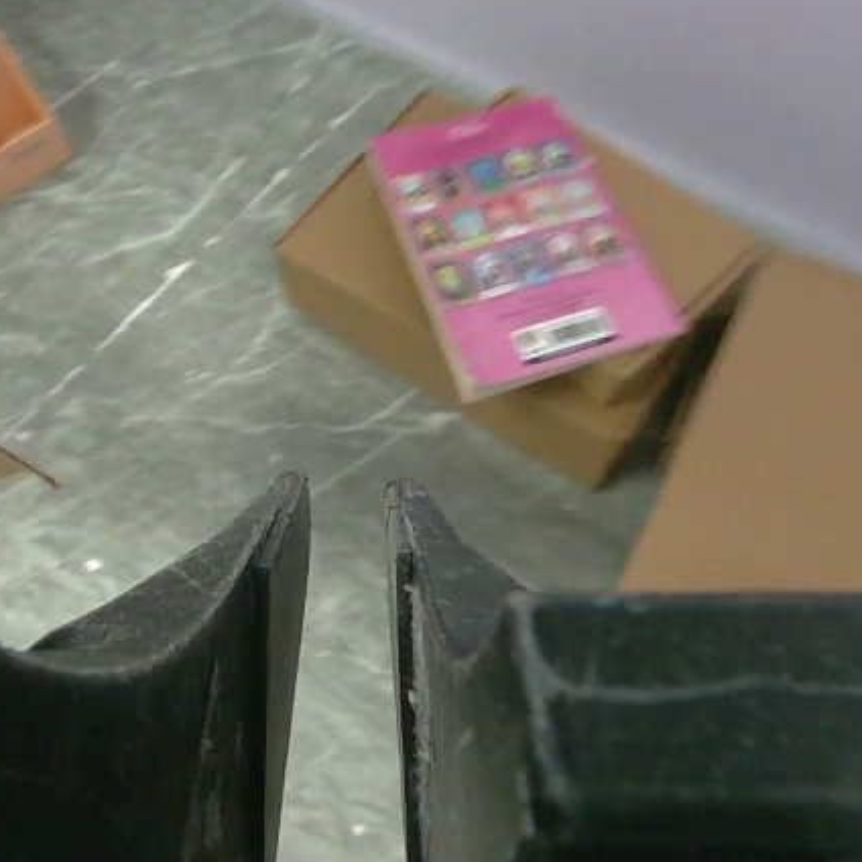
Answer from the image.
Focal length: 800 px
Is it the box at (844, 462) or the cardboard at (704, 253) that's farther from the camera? The cardboard sits farther back.
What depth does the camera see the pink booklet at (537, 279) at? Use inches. It's about 18.3 inches away.
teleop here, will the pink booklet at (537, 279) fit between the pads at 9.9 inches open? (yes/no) Yes.
